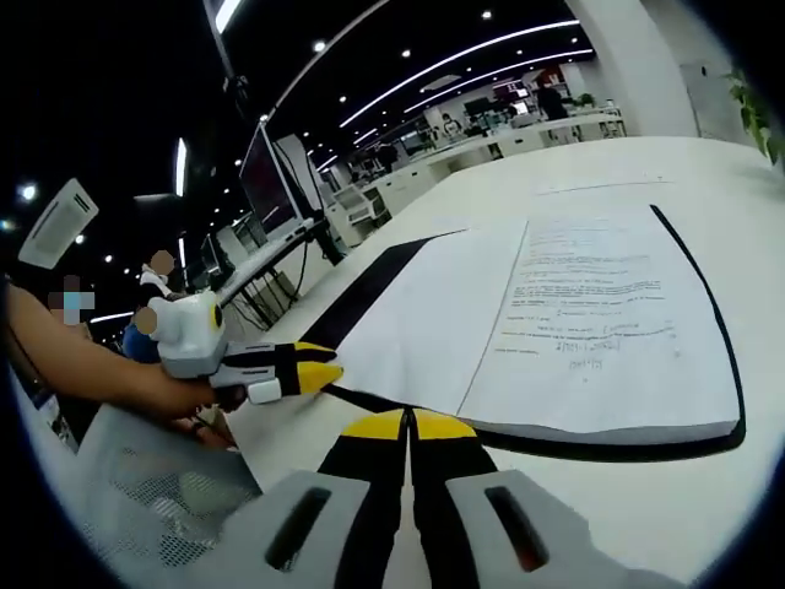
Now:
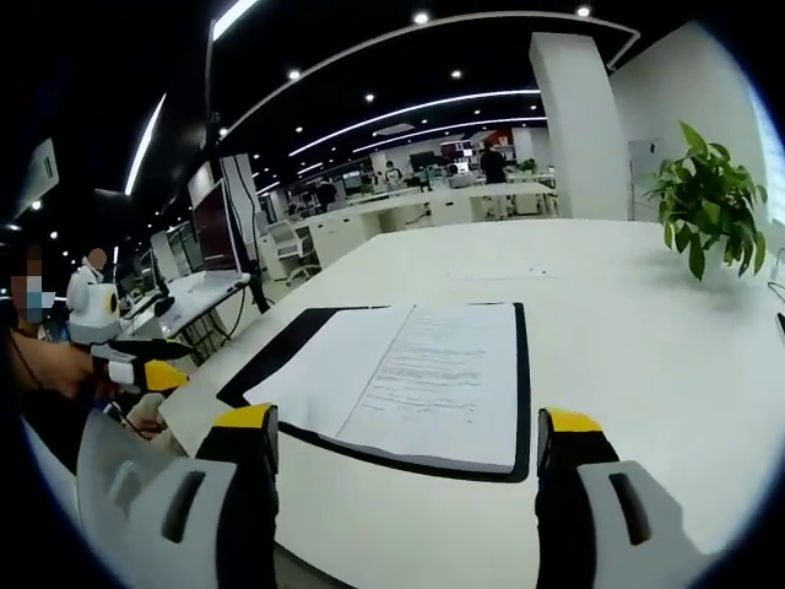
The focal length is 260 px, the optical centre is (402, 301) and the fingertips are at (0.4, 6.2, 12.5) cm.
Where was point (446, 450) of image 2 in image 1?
[659, 411]
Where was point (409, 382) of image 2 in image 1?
[563, 304]
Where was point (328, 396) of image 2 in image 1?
[437, 345]
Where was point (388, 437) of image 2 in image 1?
[556, 402]
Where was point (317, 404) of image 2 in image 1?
[419, 360]
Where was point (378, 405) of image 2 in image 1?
[524, 347]
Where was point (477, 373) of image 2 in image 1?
[654, 282]
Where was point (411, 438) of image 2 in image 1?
[596, 398]
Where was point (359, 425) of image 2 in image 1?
[502, 385]
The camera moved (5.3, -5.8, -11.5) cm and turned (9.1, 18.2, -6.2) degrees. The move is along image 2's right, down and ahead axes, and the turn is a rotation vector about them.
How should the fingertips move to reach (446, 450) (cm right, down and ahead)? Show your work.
Match in image 1: (659, 411)
Lens distortion: too large to triangulate
Depth ≈ 21.2 cm
Right of the camera ≈ 4.1 cm
Down from the camera ≈ 14.0 cm
Offset = (right, down, depth) - fingertips = (4.1, 14.0, 21.2) - (0.4, 6.2, 12.5) = (3.7, 7.8, 8.7) cm
Between the fingers? no
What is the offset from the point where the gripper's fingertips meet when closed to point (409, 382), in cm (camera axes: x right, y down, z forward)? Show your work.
Match in image 1: (563, 304)
Lens distortion: too large to triangulate
Depth ≈ 31.1 cm
Right of the camera ≈ 0.8 cm
Down from the camera ≈ 10.1 cm
Offset = (right, down, depth) - fingertips = (0.8, 10.1, 31.1) - (0.4, 6.2, 12.5) = (0.4, 3.9, 18.6) cm
Between the fingers? no
